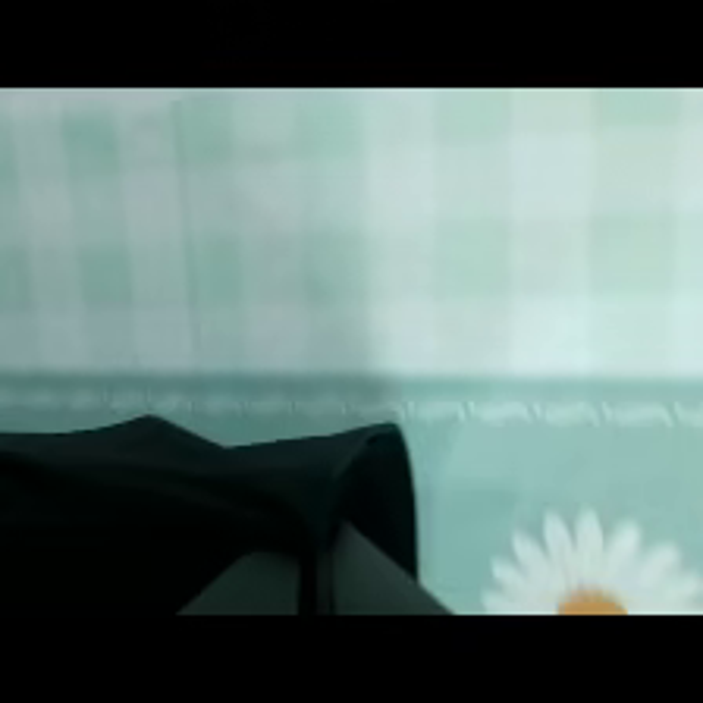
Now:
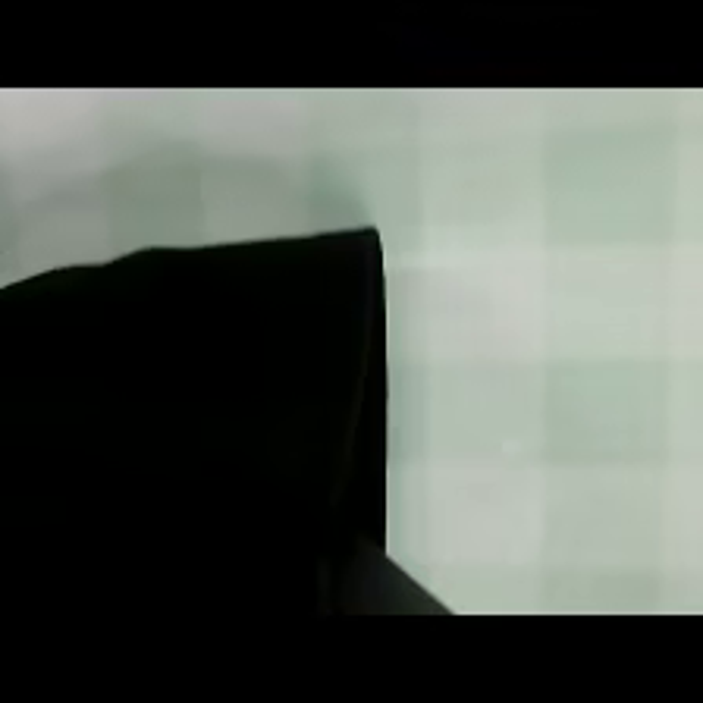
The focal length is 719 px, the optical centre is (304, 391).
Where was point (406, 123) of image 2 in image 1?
out of view
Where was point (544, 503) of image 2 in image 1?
[568, 158]
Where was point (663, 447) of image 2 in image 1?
out of view
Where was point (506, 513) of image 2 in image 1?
[541, 169]
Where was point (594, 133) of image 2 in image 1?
out of view
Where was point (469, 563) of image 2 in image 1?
[515, 210]
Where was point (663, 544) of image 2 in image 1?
[651, 178]
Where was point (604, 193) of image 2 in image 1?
out of view
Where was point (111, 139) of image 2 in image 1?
out of view
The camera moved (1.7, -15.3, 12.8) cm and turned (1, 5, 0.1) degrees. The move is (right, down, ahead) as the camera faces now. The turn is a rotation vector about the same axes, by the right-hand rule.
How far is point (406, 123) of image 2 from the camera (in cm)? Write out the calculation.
In image 1: out of view, so can't triangulate
Depth by eye ≈ 23.9 cm
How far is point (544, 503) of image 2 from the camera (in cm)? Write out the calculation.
In image 1: (568, 158)
Lens distortion: small
With the camera's turn undone = (568, 158) rotated by (-1, -5, -0.1) degrees = (497, 178)
Parallax in y = 178 − 503 = -325 px
Pixels from centre = 178 − 391 = -213 px
Depth = (focal length × move down − pixels from centre × move ahead) / parallax = (719 × (-15.3) − (-213) × 12.8) / (-325) = (-11000.7 − (-2726.4)) / (-325) = -8274.3 / (-325) = 25.5 cm
